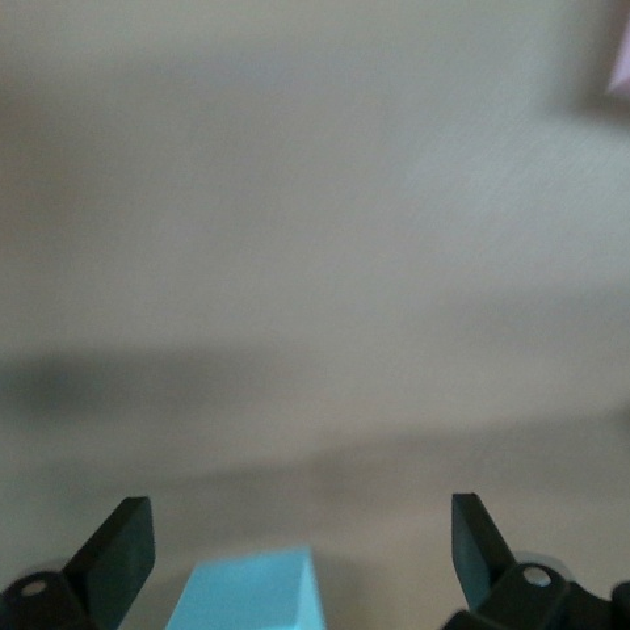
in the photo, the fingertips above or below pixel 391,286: below
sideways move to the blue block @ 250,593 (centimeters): left 2.8
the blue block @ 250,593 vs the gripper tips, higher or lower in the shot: lower
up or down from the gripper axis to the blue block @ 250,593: down
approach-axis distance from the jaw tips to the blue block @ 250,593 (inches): 2.1
